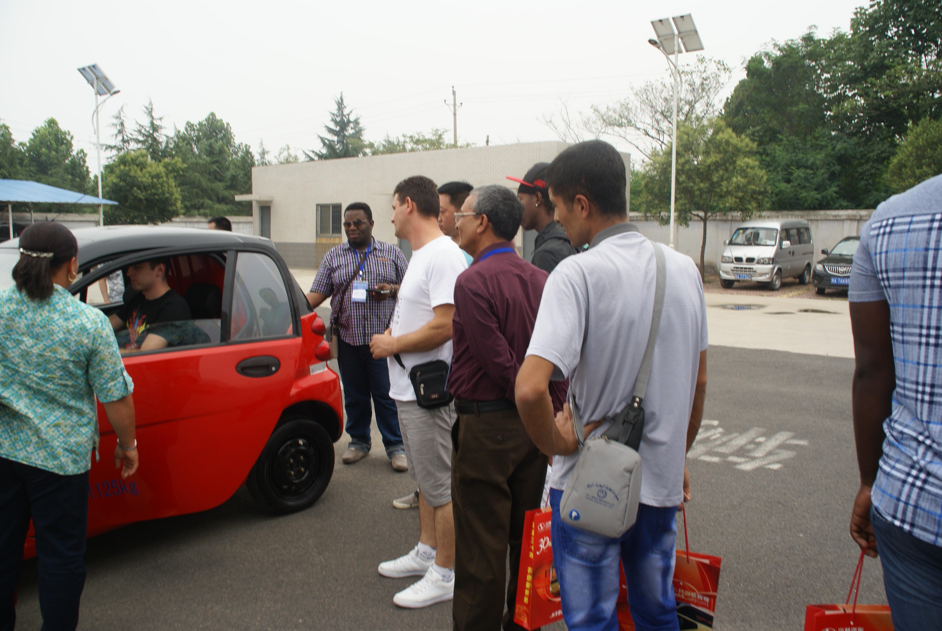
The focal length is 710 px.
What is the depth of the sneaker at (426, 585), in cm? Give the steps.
Edges: (394, 602), (454, 577)
True size across the view ≈ 26.7 cm
Size in pixels = √((454 − 394)² + (602 − 577)²) = 65 px
Depth = focal length × true size / size in pixels = 710 × 26.7 / 65 = 291.6 cm
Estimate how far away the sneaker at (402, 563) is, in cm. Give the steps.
Edges: (378, 570), (433, 558)
True size across the view ≈ 24.7 cm
Size in pixels = √((433 − 378)² + (570 − 558)²) = 56 px
Depth = focal length × true size / size in pixels = 710 × 24.7 / 56 = 313.2 cm
